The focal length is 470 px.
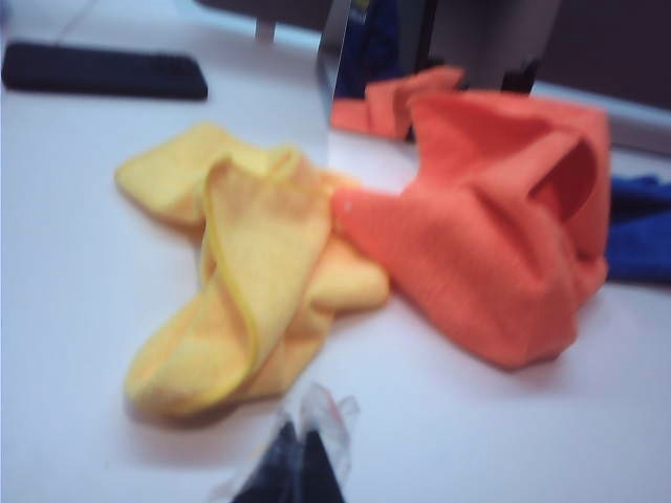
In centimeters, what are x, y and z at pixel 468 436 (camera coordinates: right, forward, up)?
(6.3, 24.5, -9.4)

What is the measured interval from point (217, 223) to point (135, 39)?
0.376 metres

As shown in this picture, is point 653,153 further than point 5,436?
Yes

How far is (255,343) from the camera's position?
20.8cm

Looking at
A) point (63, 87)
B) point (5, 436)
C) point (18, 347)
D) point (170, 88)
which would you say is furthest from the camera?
point (170, 88)

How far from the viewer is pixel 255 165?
0.373 m

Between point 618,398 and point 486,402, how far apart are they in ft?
0.299

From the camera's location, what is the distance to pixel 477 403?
0.857 feet

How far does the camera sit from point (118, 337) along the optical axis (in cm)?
23.9

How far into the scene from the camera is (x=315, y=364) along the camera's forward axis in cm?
25.6

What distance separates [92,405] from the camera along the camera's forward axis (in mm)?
211

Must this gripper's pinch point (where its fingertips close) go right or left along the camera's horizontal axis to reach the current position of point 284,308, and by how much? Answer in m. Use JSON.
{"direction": "left", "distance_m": 0.020}

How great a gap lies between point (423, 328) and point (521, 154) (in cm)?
13.5

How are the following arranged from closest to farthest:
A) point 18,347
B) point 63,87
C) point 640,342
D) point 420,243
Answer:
1. point 18,347
2. point 420,243
3. point 640,342
4. point 63,87

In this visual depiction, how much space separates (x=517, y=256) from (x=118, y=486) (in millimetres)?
224

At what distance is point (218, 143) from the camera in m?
0.383

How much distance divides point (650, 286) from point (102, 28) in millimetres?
593

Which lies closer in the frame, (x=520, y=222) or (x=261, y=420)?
(x=261, y=420)

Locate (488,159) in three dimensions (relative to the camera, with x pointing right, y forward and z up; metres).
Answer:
(0.120, 0.399, 0.078)

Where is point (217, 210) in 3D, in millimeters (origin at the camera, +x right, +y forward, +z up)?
(-69, 258, 23)

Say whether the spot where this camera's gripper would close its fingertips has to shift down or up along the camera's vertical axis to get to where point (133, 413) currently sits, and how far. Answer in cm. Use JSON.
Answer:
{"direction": "down", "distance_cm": 3.3}

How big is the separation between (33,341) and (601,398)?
0.311 meters

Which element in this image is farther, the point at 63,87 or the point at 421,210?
the point at 63,87

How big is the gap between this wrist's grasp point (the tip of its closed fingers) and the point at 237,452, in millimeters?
131

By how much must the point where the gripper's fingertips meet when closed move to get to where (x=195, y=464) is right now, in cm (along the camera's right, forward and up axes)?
(-5.4, 10.7, -5.2)

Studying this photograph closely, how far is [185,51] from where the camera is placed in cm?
52.4

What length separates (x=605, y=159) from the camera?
1.045ft
